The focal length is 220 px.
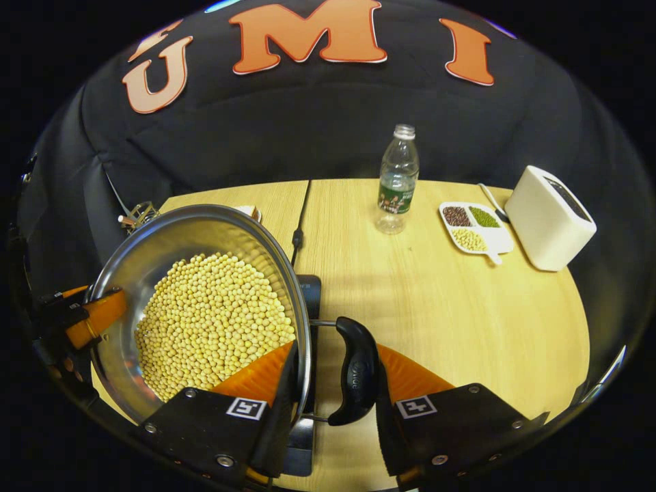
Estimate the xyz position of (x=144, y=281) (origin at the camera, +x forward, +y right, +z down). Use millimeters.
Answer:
(185, -215, 45)

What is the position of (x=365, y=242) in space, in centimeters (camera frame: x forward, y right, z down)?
(36.8, 6.3, -0.7)

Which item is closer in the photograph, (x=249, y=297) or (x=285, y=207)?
(x=249, y=297)

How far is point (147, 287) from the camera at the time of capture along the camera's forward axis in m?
0.187

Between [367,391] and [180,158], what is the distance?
662 mm

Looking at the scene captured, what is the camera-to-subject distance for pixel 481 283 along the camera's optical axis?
291 millimetres

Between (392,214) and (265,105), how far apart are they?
1.200ft

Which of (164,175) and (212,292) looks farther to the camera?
(164,175)

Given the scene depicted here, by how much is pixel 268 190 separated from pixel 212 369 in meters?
0.461

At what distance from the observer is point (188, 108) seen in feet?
1.045

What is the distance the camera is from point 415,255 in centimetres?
34.1

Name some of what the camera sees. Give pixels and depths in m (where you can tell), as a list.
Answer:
- divided dish (476, 229): 0.363 m
- water bottle (398, 179)
- bench (450, 307): 0.270 m
- white box (550, 219)

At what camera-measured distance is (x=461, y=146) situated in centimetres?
43.2

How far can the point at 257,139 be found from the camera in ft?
1.445

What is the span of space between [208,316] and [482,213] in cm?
53.2

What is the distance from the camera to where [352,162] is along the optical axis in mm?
528

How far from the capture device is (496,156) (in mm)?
432

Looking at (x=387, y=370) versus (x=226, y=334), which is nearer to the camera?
(x=387, y=370)
